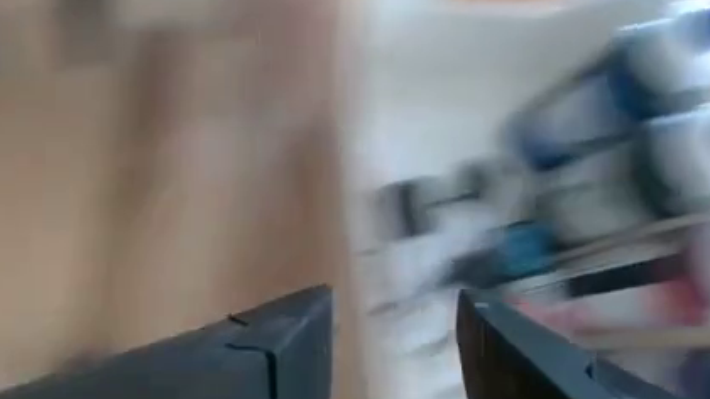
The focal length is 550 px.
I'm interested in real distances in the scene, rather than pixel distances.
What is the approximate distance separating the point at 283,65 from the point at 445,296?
0.401 ft

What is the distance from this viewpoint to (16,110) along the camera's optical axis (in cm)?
20.2

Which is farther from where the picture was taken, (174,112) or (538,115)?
(538,115)

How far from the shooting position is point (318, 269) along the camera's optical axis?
220 millimetres

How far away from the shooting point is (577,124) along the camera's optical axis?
0.227 m

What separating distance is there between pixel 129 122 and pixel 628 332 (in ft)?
0.674

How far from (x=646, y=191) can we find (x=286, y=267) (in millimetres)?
136

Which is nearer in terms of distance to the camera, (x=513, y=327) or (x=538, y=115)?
(x=513, y=327)

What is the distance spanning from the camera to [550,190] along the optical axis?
23.2 centimetres

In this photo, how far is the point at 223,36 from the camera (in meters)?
0.238

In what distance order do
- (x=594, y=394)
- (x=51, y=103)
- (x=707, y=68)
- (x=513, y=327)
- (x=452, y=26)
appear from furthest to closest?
(x=452, y=26)
(x=51, y=103)
(x=707, y=68)
(x=513, y=327)
(x=594, y=394)

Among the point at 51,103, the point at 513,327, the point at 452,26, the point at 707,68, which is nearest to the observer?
the point at 513,327

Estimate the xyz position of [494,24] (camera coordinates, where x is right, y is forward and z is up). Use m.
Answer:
(0.061, 0.242, 0.076)

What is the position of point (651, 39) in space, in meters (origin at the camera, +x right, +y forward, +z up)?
(0.104, 0.194, 0.056)

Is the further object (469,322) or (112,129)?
(112,129)

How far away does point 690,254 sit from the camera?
0.177 metres

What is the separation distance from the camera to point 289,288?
0.705 feet

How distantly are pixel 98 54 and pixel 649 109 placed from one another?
0.209m

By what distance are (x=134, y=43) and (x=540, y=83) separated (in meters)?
0.190

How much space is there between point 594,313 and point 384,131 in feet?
0.376

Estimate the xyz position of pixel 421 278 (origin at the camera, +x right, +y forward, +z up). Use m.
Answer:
(0.028, 0.229, -0.033)

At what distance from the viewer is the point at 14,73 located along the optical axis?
20.6 cm

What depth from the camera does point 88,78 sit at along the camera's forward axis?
21.4cm
